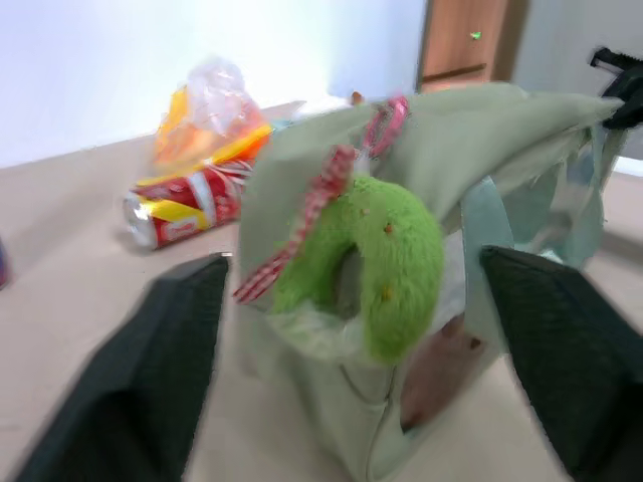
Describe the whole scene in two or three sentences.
A pale grey-green fabric bag with a fuzzy ring-shaped toy and a checked ribbon sits on a light surface between two dark gripper fingers. Behind it to the left are a red can lying on its side and an orange and yellow plastic package. A pale wall and something brown and wooden are in the background.
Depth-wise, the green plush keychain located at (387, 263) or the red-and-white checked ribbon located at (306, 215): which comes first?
The green plush keychain
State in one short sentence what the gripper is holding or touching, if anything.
The gripper doesn't appear to be holding anything; its jaws are open around a fabric bag.
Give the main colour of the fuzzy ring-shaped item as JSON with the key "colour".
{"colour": "green"}
